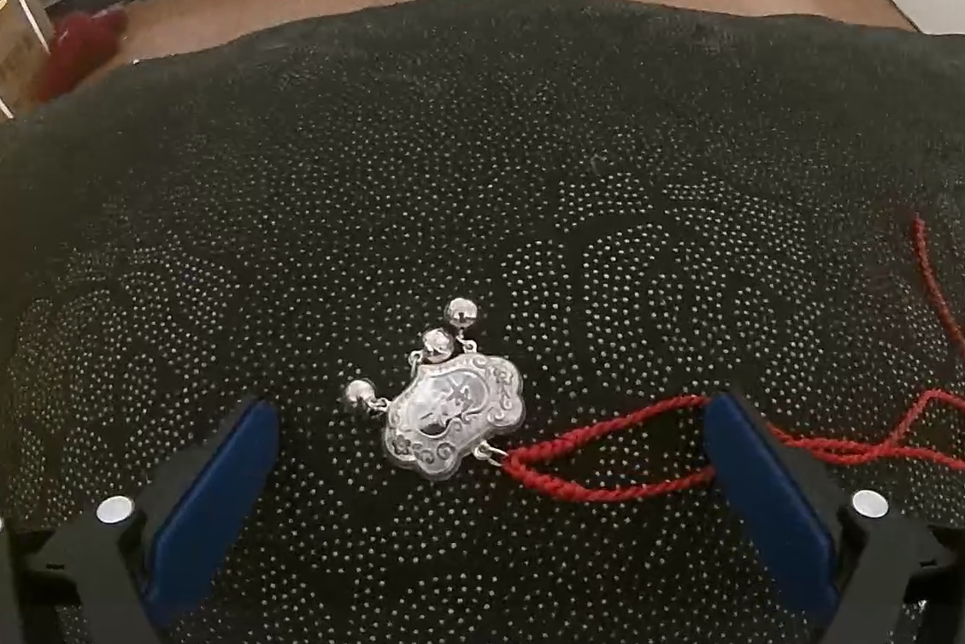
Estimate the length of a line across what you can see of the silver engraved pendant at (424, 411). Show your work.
Real size ≈ 3.1 cm
Edges: (384, 444), (494, 356)
Size in pixels = √((494 − 384)² + (444 − 356)²) = 141 px
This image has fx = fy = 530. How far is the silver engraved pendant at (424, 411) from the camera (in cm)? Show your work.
Depth = focal length × real size / size in pixels = 530 × 3.1 / 141 = 11.7 cm
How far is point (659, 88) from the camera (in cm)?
16.8
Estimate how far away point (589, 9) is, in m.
0.195
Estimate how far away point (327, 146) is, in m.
0.155
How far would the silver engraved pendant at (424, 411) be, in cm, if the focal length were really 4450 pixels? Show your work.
Depth = focal length × real size / size in pixels = 4450 × 3.1 / 141 = 97.8 cm
